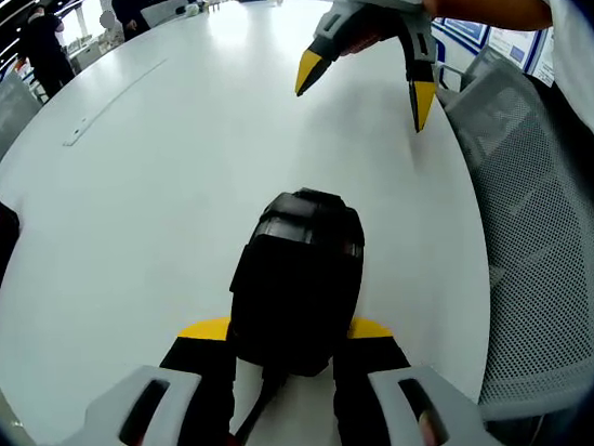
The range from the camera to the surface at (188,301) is 144mm.
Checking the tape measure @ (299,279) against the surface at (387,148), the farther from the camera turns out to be the surface at (387,148).
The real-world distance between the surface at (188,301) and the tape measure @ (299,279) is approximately 114mm.
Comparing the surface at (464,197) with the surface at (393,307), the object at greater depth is the surface at (464,197).
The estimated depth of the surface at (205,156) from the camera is 210mm.
